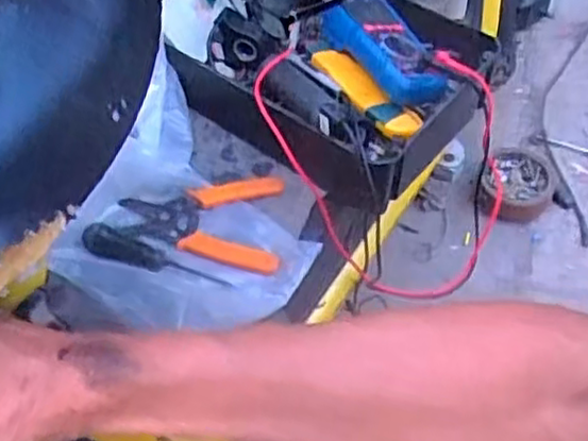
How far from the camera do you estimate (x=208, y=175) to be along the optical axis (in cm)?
70.8

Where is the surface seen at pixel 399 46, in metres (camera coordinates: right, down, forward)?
(0.098, -0.163, 0.683)

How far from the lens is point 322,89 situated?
694 mm

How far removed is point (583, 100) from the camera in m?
1.189

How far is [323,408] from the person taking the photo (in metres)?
0.367

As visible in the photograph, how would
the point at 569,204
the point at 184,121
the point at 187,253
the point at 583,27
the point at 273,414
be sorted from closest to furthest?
the point at 273,414
the point at 187,253
the point at 184,121
the point at 569,204
the point at 583,27

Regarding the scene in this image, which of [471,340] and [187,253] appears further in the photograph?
[187,253]

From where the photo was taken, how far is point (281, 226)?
66.5 centimetres

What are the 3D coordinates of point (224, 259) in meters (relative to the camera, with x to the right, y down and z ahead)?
(-0.060, 0.033, 0.651)

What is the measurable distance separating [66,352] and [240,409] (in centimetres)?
8.7

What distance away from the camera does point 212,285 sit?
24.91 inches

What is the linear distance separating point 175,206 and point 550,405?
401 millimetres

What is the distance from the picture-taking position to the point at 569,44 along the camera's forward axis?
1250 mm

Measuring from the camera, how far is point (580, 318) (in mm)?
375

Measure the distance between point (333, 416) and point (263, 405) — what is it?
3.4 cm

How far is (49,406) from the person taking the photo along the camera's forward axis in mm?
347

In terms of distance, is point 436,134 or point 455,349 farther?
point 436,134

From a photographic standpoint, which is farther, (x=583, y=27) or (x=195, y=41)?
(x=583, y=27)

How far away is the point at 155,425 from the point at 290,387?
2.60 inches

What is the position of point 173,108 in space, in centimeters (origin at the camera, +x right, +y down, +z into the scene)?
(-11.9, -11.1, 72.4)

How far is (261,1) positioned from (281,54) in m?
0.105

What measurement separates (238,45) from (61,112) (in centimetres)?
42.7

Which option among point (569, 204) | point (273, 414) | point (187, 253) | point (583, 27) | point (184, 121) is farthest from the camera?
point (583, 27)
